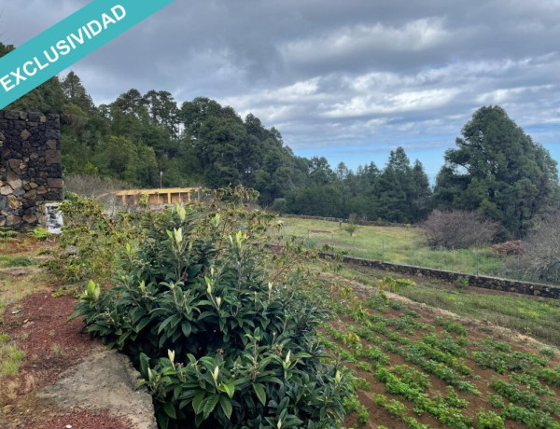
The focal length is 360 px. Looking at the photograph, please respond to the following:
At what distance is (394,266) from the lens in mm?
14688

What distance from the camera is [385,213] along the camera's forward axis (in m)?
30.8

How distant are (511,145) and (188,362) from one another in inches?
1104

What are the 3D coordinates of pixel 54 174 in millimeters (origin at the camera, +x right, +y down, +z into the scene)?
(-4184, -736, 6707)

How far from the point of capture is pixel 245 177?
34156 millimetres

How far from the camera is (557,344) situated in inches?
290

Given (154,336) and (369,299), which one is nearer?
(154,336)

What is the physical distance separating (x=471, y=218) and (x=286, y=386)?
2269 cm

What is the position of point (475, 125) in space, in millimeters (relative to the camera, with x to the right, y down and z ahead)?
(14021, -6391, 25906)

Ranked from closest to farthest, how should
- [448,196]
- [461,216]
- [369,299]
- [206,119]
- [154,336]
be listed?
[154,336], [369,299], [461,216], [448,196], [206,119]

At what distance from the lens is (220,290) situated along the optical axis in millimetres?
2248

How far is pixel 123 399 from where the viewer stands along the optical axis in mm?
1862

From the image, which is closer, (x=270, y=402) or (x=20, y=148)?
(x=270, y=402)

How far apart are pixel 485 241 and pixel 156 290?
22.2 metres

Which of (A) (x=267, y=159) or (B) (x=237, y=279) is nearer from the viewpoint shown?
(B) (x=237, y=279)

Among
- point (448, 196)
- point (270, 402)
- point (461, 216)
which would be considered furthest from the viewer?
point (448, 196)

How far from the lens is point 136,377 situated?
2.05 metres

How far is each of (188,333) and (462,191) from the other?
1063 inches

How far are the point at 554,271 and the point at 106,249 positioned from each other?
14495 millimetres

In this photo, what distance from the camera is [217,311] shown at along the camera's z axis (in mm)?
2137

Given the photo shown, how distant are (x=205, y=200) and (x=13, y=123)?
3.99m

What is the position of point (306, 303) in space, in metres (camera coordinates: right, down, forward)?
(0.20, 0.67, 2.71)

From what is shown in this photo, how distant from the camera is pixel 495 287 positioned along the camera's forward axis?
12.5 meters
